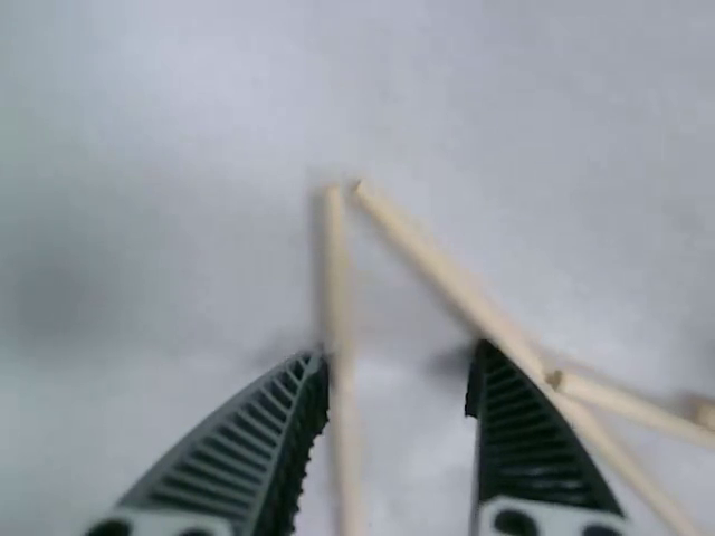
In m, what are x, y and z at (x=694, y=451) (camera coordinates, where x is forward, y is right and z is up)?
(0.137, 0.094, -0.051)

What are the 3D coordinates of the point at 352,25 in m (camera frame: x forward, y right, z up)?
(0.100, 0.001, 0.046)

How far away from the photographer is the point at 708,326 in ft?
0.421

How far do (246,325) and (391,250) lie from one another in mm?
43

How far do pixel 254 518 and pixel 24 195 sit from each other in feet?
0.294

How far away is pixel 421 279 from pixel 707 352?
7.7 centimetres

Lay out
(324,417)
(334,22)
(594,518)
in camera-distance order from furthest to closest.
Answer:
(324,417), (334,22), (594,518)

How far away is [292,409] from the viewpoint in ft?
0.346

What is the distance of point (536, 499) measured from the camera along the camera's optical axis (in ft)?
0.268

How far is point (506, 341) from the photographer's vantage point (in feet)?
0.419

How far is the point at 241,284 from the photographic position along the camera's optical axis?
0.128 metres

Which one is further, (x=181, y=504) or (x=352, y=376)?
(x=352, y=376)

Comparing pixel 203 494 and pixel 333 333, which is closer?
pixel 203 494

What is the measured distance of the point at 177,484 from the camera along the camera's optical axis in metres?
0.086

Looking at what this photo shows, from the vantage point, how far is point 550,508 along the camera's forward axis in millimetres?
78

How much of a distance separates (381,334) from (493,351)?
0.028 m

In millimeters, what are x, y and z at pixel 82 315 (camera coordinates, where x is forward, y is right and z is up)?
(133, -68, -14)

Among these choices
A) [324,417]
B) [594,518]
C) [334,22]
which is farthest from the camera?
[324,417]

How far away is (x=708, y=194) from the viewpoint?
113 millimetres

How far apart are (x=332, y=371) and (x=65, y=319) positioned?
71 mm

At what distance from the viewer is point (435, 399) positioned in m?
0.142

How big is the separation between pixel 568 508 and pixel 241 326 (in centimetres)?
8.5

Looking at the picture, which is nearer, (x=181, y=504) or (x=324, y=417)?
(x=181, y=504)
